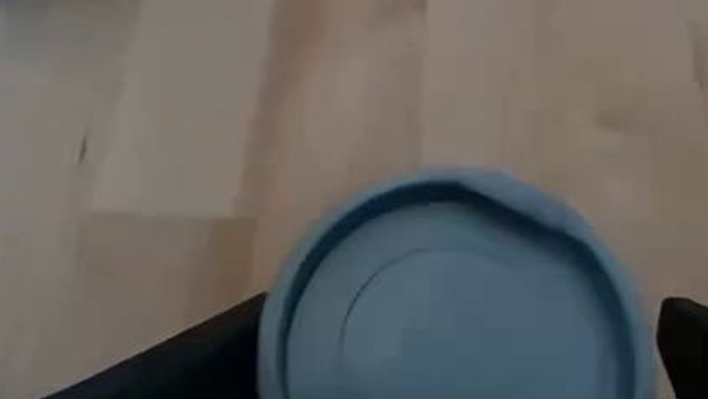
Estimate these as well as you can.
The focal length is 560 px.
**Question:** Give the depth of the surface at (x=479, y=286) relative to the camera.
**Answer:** 9.0 centimeters

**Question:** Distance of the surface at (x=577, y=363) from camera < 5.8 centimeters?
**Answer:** no

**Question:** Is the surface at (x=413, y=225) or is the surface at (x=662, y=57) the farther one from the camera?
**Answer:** the surface at (x=662, y=57)

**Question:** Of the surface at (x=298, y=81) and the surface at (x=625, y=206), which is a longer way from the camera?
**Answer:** the surface at (x=298, y=81)

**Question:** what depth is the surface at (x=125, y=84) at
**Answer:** 18.0 centimeters

